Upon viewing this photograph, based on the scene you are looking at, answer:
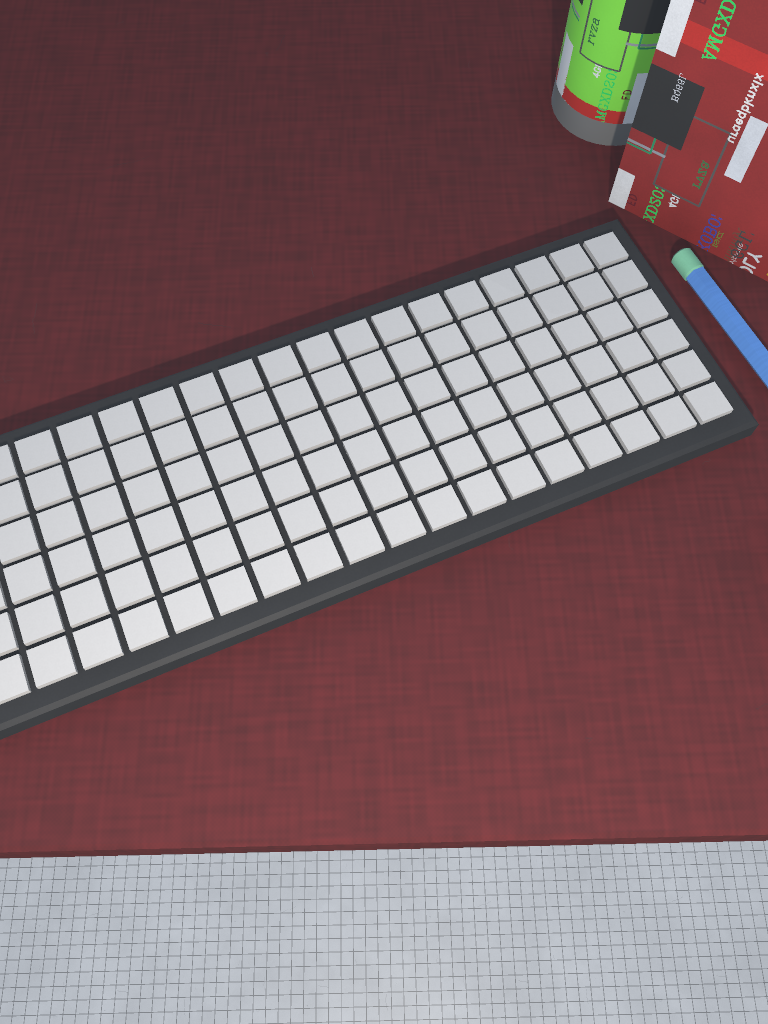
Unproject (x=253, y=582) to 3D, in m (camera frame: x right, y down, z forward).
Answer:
(-0.054, 0.029, 0.389)

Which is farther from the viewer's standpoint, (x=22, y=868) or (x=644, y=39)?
(x=22, y=868)

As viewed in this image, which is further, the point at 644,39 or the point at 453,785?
the point at 644,39

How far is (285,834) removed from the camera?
360 millimetres

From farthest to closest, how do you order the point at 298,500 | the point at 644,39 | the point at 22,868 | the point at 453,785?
1. the point at 22,868
2. the point at 644,39
3. the point at 298,500
4. the point at 453,785

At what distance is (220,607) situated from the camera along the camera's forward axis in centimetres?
38.1

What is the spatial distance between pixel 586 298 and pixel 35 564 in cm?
27.7

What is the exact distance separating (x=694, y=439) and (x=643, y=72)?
0.636ft

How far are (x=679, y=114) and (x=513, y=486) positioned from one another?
0.620 ft

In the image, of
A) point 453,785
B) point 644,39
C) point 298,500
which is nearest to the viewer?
point 453,785

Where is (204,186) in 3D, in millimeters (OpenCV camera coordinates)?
(-95, -173, 496)

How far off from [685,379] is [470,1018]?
0.750 metres

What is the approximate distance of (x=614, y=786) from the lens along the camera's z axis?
1.209ft

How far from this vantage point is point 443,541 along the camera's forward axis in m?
0.397

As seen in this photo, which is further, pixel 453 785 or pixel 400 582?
pixel 400 582

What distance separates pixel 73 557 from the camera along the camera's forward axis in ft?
1.278

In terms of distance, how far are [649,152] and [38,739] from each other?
0.384 m

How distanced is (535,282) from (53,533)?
250 millimetres

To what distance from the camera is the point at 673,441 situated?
16.44 inches

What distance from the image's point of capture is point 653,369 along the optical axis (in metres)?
0.430

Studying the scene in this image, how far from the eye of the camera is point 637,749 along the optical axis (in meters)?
0.375

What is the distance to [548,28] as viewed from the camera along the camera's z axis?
0.549 metres

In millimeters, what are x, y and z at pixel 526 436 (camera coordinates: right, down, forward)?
(63, -34, 415)
